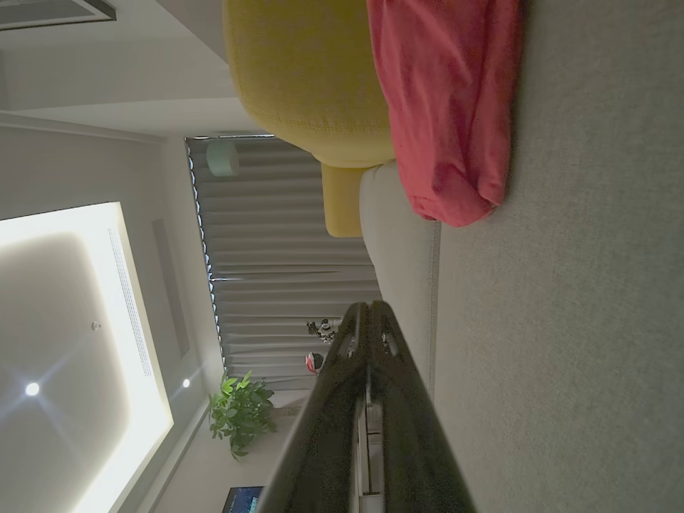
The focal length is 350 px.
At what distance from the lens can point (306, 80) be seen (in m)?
0.54

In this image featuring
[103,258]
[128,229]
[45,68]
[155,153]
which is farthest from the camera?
[155,153]

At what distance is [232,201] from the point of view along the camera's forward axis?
391.1 cm

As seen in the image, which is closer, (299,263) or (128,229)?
(128,229)

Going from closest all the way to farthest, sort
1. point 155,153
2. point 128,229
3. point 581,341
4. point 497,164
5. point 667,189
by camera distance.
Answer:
point 667,189, point 581,341, point 497,164, point 128,229, point 155,153

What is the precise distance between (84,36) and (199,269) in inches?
100.28

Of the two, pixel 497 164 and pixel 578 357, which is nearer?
pixel 578 357

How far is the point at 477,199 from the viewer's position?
0.24 metres

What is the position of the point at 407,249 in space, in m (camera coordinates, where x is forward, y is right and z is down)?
(0.769, 0.145, -0.016)

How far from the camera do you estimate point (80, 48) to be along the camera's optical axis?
5.985 ft

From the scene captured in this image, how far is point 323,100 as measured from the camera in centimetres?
54.2

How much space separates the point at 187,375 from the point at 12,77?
305.3 centimetres

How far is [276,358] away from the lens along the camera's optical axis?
4.26 metres

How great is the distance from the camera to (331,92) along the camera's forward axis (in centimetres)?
53.9

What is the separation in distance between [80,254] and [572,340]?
3110 mm

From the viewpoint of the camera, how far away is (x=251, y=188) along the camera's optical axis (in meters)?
3.89

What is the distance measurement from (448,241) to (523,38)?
0.20 metres

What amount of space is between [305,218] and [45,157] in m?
2.19

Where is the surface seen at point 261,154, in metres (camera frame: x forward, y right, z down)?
(3.828, -0.831, -1.056)

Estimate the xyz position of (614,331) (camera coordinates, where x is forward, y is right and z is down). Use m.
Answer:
(0.143, 0.120, 0.033)

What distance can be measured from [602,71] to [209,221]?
4.10 m

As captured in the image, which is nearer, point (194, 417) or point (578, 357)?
point (578, 357)

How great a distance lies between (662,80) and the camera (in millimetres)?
120
